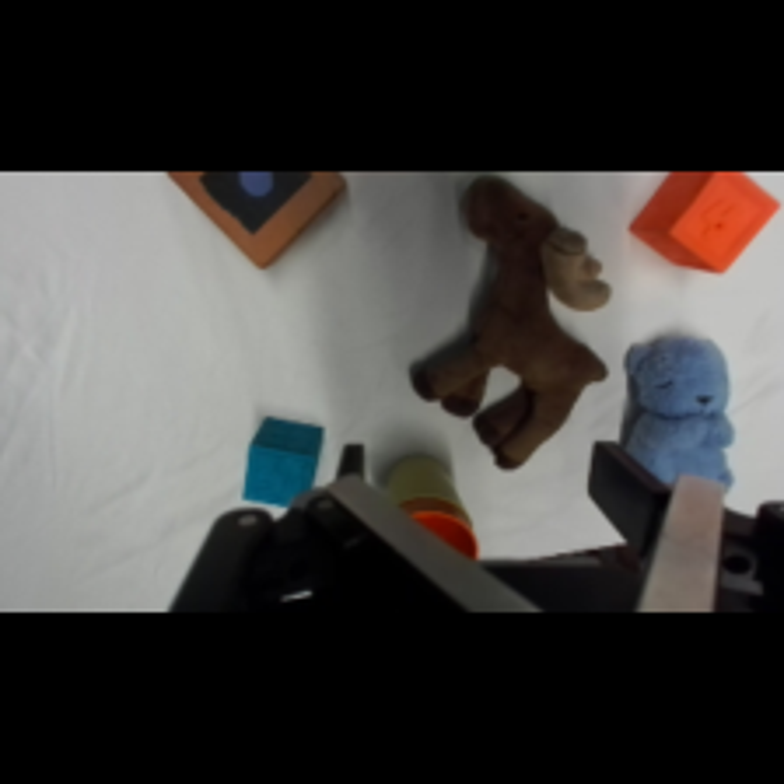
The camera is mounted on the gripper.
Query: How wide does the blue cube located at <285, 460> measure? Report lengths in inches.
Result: approx. 2.1 inches
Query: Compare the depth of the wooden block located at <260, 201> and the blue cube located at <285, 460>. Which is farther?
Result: the blue cube
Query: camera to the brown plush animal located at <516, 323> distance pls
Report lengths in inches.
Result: approx. 12.3 inches
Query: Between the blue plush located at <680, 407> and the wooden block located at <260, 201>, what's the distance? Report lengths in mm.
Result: approx. 353 millimetres
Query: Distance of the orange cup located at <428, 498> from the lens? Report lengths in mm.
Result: approx. 333 millimetres
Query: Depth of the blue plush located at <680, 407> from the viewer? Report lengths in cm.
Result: approx. 33.6 centimetres
